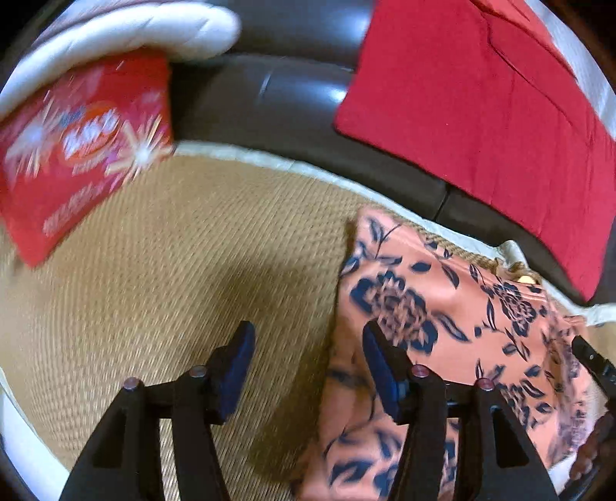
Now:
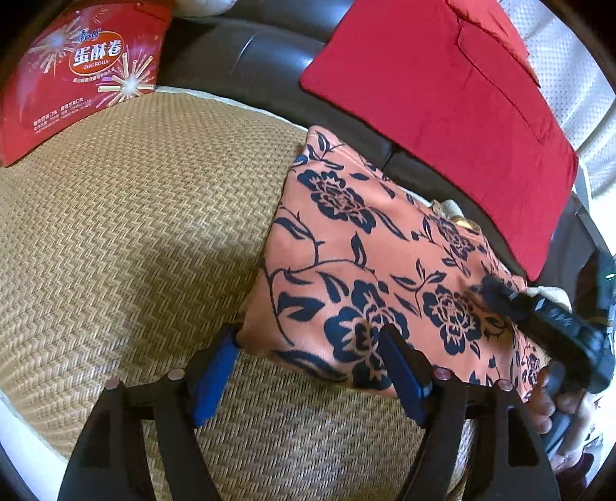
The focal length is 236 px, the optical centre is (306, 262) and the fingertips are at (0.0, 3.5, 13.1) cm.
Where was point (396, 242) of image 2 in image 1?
[457, 349]
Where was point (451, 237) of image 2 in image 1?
[514, 309]
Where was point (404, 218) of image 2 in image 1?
[468, 312]
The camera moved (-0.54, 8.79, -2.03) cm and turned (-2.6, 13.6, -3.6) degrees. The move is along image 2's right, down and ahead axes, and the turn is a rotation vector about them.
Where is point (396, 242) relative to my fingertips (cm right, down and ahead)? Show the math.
Same point in image 1: (457, 349)
Lens distortion: too large to triangulate
Depth ~ 21.3 cm
Right of the camera ~ 8.6 cm
Down from the camera ~ -2.0 cm
Offset = (right, down, depth) - fingertips = (8.6, -2.0, 21.3) - (0.0, 3.5, 13.1) = (8.6, -5.5, 8.2) cm
If I closed now, would that point be between the fingertips? no
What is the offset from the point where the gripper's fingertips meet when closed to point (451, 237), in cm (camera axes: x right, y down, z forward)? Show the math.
Same point in image 1: (514, 309)
Lens distortion: too large to triangulate
Depth ~ 27.1 cm
Right of the camera ~ 19.5 cm
Down from the camera ~ -3.4 cm
Offset = (right, down, depth) - fingertips = (19.5, -3.4, 27.1) - (0.0, 3.5, 13.1) = (19.5, -6.9, 14.0) cm
If I closed now, would that point be between the fingertips? no
